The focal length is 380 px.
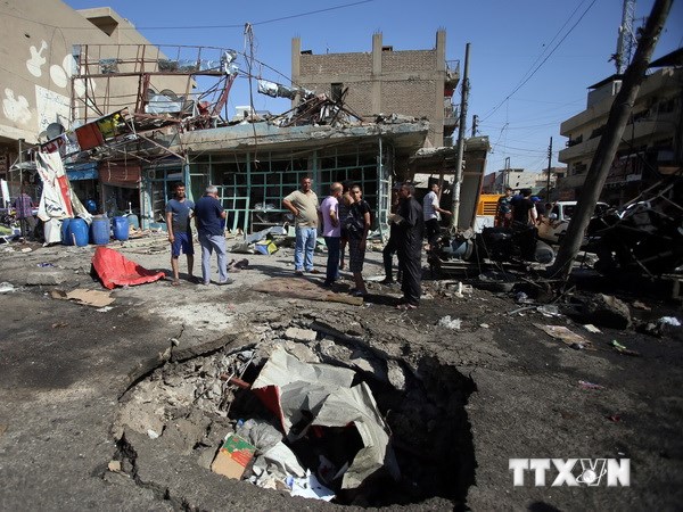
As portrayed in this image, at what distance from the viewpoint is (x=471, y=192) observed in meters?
14.7

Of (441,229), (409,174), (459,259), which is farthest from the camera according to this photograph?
(409,174)

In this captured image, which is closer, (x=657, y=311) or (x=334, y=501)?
(x=334, y=501)

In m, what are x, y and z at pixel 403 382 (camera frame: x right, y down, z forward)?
(0.60, 1.23, 3.64)

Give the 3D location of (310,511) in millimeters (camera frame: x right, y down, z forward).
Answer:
(-163, 1327, 1957)

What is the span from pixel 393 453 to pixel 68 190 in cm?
1136

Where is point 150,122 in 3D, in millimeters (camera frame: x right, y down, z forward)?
(-5972, -4190, 11805)

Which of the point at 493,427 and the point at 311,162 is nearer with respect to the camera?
the point at 493,427

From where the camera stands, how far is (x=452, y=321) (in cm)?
446

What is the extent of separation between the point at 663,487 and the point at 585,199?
15.4 feet

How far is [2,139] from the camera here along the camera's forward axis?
1662 centimetres

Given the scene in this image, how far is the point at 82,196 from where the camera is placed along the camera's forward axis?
44.4ft

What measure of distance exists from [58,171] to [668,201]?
44.3 feet

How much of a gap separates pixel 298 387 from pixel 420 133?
8.51 meters

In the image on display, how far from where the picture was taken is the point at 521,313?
195 inches

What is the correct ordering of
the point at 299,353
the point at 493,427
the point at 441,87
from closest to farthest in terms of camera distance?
the point at 493,427, the point at 299,353, the point at 441,87

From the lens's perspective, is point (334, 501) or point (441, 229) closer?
point (334, 501)

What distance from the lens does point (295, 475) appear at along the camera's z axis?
9.66 ft

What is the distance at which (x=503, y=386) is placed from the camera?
2.97 metres

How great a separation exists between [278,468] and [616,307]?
4191 millimetres

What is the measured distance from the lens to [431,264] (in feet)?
23.2

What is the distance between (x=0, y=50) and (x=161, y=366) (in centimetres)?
2092

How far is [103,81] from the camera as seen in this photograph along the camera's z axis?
70.9ft
